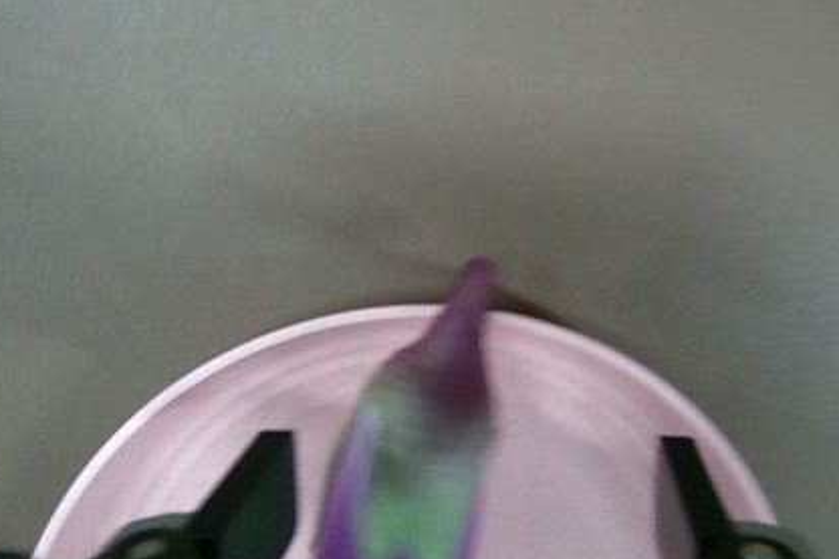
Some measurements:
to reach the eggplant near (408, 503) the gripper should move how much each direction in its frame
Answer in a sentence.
The move is 0.014 m left, 0.001 m down and 0.001 m back.
